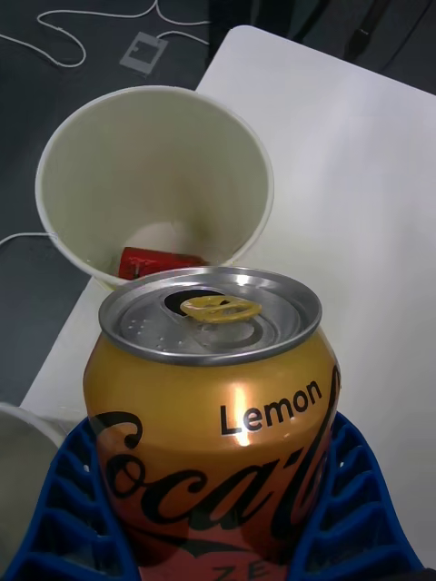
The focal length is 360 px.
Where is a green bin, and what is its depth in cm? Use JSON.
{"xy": [241, 146], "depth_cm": 35.1}
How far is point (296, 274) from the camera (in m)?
0.550
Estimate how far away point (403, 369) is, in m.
0.517
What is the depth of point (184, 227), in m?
0.523
